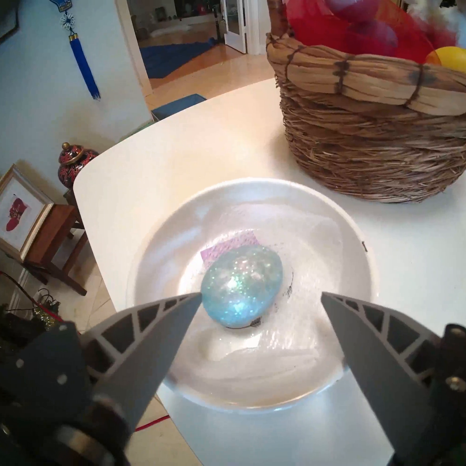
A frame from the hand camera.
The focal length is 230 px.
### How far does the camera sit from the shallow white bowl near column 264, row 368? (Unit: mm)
125

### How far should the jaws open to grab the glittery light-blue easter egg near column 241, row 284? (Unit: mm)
52

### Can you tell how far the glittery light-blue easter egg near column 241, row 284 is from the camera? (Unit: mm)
119

